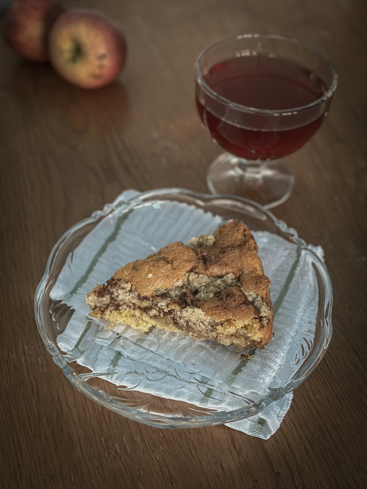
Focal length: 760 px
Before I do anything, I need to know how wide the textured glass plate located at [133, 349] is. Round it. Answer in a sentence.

Edge to edge, the textured glass plate located at [133, 349] spans 19 centimetres.

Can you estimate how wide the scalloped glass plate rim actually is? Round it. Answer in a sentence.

The width of the scalloped glass plate rim is 19 centimetres.

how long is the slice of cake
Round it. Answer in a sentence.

End to end, the slice of cake spans about 12 centimetres.

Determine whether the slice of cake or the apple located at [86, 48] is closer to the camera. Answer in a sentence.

Between the slice of cake and the apple located at [86, 48], the one more in the foreground is the slice of cake.

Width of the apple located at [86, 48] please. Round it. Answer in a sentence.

The estimated width of the apple located at [86, 48] is 7 centimetres.

